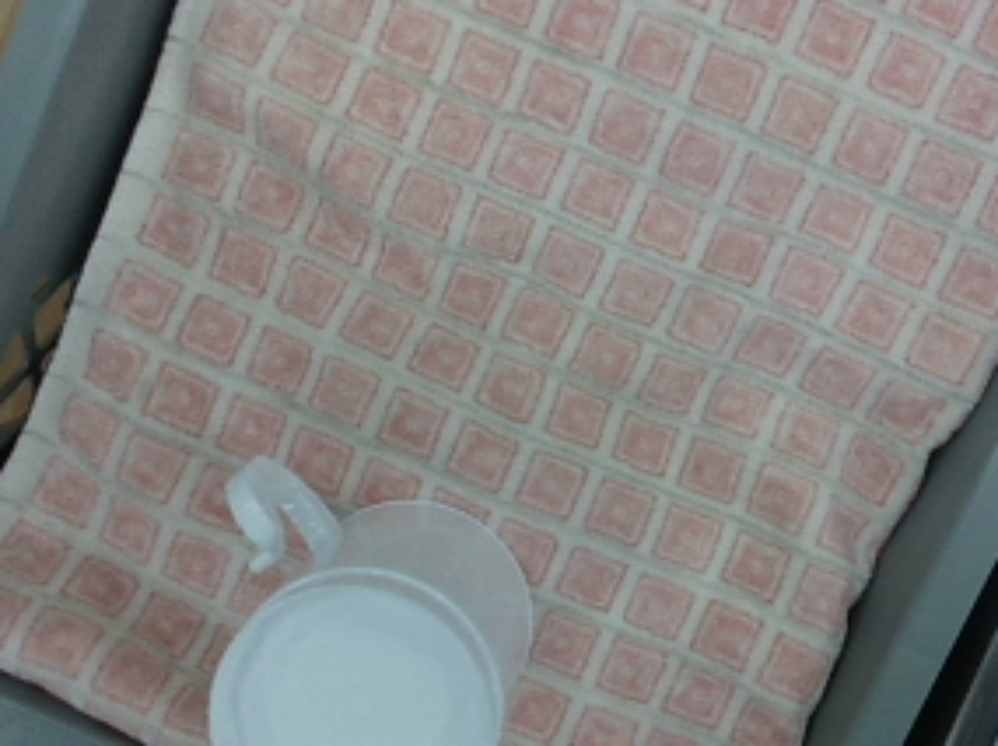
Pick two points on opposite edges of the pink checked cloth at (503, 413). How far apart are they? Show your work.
Actual span: about 27.5 cm
Edges: (36, 413), (964, 413)
Span in the image = 964 - 36 = 928 px
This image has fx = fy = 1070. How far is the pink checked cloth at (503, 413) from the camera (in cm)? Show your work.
Depth = focal length * actual span / span in the image = 1070 * 27.5 / 928 = 31.7 cm
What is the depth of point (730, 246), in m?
0.315
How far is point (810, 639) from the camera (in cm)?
32.0
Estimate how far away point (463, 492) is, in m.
0.319
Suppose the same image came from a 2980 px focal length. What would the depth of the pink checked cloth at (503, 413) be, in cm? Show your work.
Depth = focal length * actual span / span in the image = 2980 * 27.5 / 928 = 88.3 cm
